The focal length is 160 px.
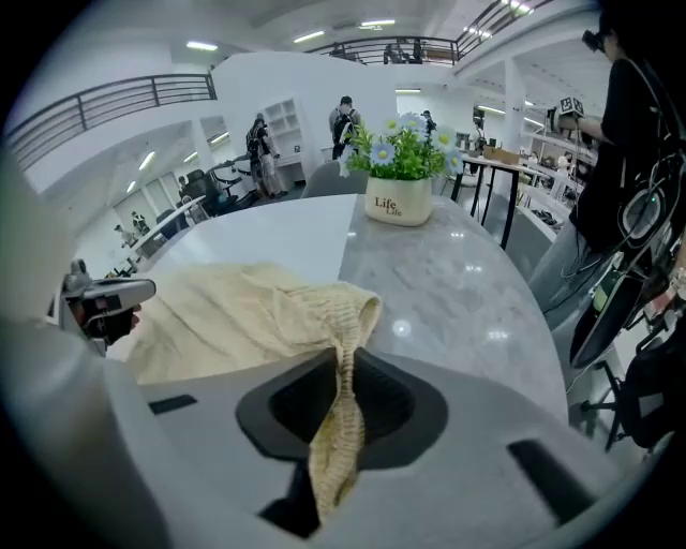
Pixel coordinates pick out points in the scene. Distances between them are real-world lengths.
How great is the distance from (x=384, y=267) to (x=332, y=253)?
83mm

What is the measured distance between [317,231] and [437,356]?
0.896ft

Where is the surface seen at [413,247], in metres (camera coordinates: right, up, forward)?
(0.104, 0.034, 0.229)

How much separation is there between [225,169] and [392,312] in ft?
13.000

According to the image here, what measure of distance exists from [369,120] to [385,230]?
3569 mm

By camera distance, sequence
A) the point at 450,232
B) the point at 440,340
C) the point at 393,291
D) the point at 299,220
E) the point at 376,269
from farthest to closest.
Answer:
the point at 299,220, the point at 450,232, the point at 376,269, the point at 393,291, the point at 440,340

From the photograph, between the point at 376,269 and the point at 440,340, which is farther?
the point at 376,269

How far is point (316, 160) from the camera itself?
10.488ft

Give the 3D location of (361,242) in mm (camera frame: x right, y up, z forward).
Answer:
(30, 43, 255)

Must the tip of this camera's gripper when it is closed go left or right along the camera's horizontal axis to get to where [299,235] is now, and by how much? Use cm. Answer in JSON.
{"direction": "left", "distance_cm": 7.8}

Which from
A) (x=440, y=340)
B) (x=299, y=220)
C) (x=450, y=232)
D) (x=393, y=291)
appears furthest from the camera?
(x=299, y=220)

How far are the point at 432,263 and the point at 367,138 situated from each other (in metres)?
0.199

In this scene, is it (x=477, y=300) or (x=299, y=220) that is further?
(x=299, y=220)

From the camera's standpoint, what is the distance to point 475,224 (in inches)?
9.77

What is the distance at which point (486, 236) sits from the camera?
222 millimetres

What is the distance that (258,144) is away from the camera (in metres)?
2.471

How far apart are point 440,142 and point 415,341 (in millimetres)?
229

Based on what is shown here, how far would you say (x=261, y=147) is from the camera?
2.534 m

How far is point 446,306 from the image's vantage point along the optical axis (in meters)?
0.153

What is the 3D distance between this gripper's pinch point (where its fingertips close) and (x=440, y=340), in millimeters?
100

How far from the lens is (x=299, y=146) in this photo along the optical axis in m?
3.027

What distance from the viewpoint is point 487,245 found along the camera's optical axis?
0.207 m

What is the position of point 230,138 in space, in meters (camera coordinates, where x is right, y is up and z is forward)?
(-2.870, 3.365, 2.953)

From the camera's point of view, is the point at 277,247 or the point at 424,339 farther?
the point at 277,247

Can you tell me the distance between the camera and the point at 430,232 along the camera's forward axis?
0.249 m

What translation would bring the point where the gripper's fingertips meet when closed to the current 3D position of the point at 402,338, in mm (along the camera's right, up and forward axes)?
(62, -10, 32)
